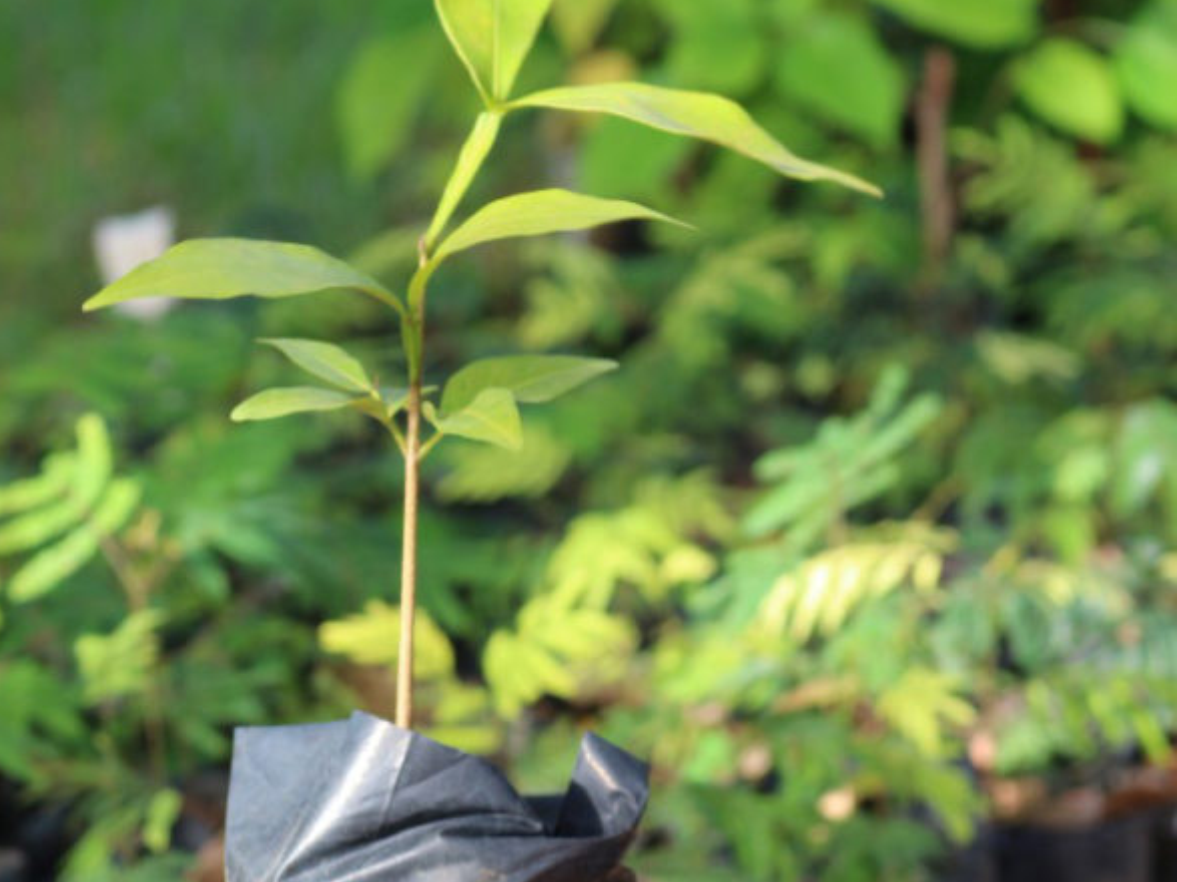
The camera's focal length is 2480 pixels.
* **more distant of the crumpled plastic / point (1169,654):** point (1169,654)
* **distance camera to the plant stem at pixel (410,560) (mm):** 469
* **farther one between point (5,736) and the broad green leaf at pixel (694,123):** point (5,736)
* **camera-to-point (89,518) distance (mm):** 687
* **distance from camera to point (772,666) (mm):** 691
